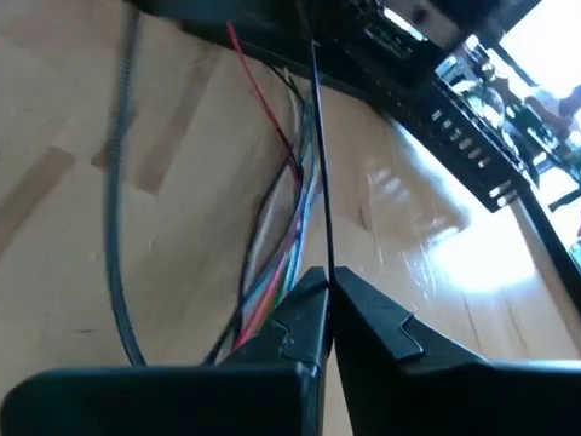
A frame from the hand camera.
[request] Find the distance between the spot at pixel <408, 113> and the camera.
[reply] approximately 39.3 cm
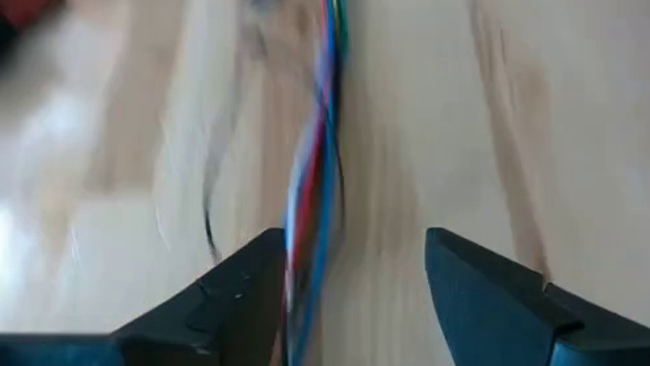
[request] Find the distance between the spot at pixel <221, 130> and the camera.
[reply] approximately 22.6 cm
